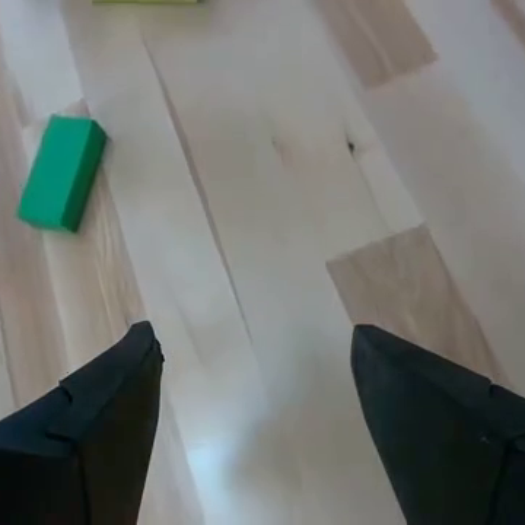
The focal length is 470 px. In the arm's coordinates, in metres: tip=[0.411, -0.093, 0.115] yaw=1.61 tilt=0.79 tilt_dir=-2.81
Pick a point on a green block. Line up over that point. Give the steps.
Green block: pixel (57, 188)
Going straight down, the gripper lands at: (305, 403)
Offset right in the picture ≈ -0.116 m
Offset up in the picture ≈ 0.108 m
Picture right, in the arm's axes = (cos(yaw), sin(yaw)) = (cos(1.61), sin(1.61)) = (-0.039, 0.999)
Picture up, in the arm's axes = (-sin(yaw), cos(yaw)) = (-0.999, -0.039)
Move = offset right × picture right + offset up × picture up = -0.116 × (-0.039, 0.999) + 0.108 × (-0.999, -0.039) = (-0.103, -0.120) m
New position = tip + move = (0.411, -0.093) + (-0.103, -0.120) = (0.308, -0.213) m
Distance to move = √((-0.103)² + (-0.120)²) = 0.158 m
Lined up to begin with (within 0.02 m)? 0.158 ≥ 0.02, so no
